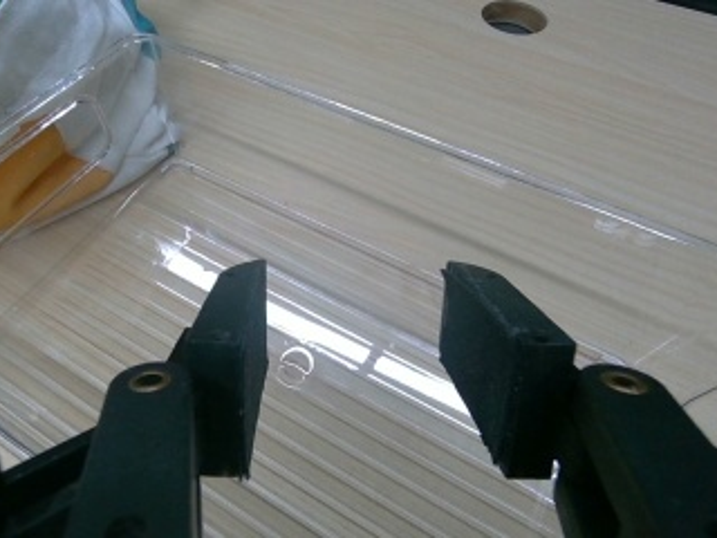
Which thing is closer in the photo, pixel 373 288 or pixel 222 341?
pixel 222 341

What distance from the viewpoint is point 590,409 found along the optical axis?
6.8 cm

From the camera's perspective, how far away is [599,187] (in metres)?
0.29

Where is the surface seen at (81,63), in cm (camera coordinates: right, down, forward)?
(-11.9, -8.8, 19.7)

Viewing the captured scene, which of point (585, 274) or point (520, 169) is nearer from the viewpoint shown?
point (585, 274)

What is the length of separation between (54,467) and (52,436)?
0.15 meters

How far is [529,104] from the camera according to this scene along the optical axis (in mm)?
323

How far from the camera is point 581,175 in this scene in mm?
290

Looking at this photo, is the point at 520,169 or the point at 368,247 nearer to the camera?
the point at 368,247

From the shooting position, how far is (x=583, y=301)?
0.798ft

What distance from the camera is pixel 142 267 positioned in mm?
232

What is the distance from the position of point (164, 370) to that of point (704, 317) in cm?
25.9

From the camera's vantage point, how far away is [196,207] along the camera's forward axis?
10.04 inches

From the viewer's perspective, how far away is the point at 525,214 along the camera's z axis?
0.890 feet

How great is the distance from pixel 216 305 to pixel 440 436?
14.4cm

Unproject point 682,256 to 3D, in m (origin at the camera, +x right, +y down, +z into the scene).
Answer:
(0.164, -0.006, 0.264)

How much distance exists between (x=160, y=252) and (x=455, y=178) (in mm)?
166
